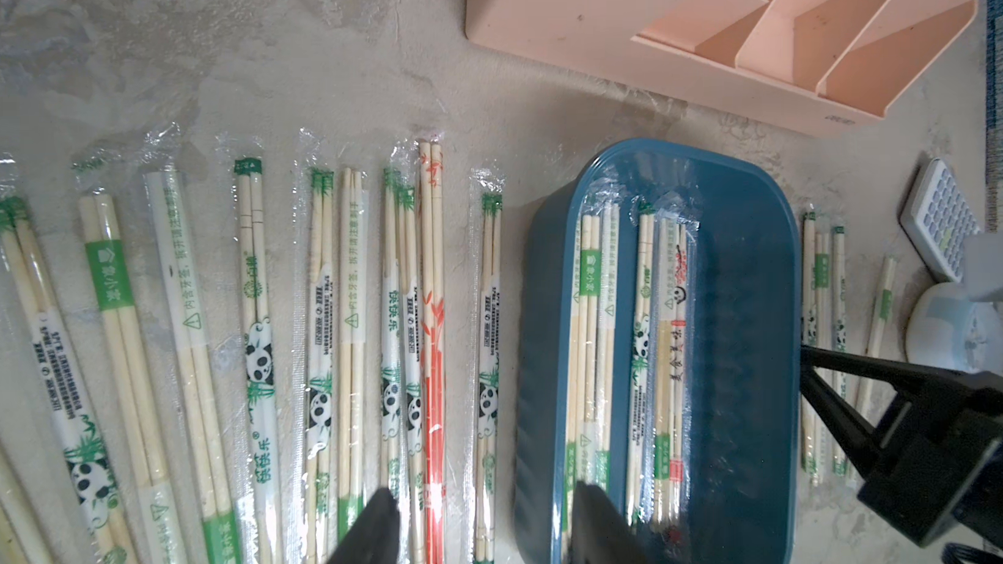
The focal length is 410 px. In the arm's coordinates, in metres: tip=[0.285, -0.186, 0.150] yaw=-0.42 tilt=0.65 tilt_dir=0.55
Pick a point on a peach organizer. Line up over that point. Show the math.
Peach organizer: pixel (783, 23)
Spot straight below the gripper: (396, 395)
Error right in the image ≈ 0.257 m
Error up in the image ≈ 0.224 m
Image right, in the arm's axes = (cos(yaw), sin(yaw)) = (cos(-0.42), sin(-0.42)) = (0.913, -0.408)
Image up, in the arm's axes = (-sin(yaw), cos(yaw)) = (0.408, 0.913)
Move = error right * image right + error up * image up = 0.257 * (0.913, -0.408) + 0.224 * (0.408, 0.913) = (0.326, 0.100) m
Goal = tip + move = (0.285, -0.186) + (0.326, 0.100) = (0.611, -0.086) m
Distance to move = sqrt(0.326^2 + 0.100^2) = 0.341 m
Lined up to begin with (within 0.02 m)? 0.341 >= 0.02, so no
